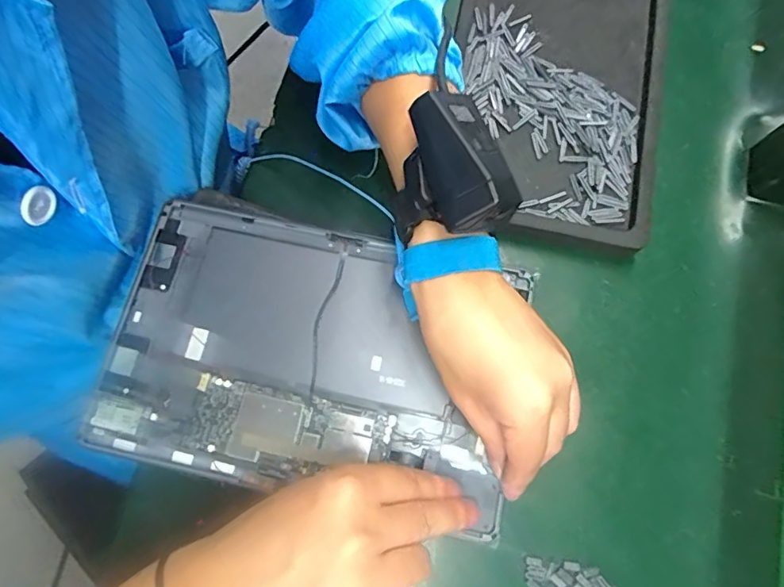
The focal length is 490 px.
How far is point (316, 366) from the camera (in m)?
0.303
